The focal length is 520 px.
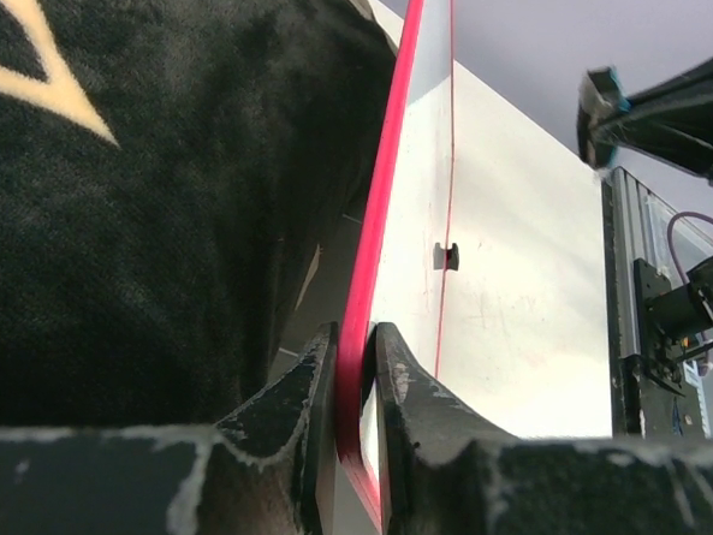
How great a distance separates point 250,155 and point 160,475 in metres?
0.198

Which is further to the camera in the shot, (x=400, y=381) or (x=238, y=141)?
(x=238, y=141)

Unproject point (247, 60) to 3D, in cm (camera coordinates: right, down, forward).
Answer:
(-4.8, -9.1, 22.9)

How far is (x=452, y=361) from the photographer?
480 millimetres

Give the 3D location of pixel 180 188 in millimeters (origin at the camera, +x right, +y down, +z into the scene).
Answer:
(-64, -29, 189)

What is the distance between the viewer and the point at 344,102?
0.286 metres

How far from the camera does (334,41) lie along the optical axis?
0.283 meters

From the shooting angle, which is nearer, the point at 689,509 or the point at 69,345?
the point at 689,509

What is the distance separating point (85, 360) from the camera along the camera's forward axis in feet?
0.503

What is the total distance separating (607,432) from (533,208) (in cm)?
28.6

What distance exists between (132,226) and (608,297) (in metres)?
0.646

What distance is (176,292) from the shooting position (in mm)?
181

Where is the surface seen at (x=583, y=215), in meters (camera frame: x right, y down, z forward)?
(0.326, -0.074, 0.738)

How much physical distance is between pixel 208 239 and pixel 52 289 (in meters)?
0.059

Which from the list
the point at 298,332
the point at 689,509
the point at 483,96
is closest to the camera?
the point at 689,509

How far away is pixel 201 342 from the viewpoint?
0.192 meters

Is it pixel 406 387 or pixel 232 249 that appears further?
pixel 232 249

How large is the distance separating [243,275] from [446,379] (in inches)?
11.80

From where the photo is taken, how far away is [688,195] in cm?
89.5

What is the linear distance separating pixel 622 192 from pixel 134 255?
0.846 meters

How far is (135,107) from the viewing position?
18.4 centimetres

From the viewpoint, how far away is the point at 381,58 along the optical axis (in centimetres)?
32.6

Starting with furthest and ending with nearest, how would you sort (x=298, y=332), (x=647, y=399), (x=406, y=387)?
(x=647, y=399) → (x=298, y=332) → (x=406, y=387)
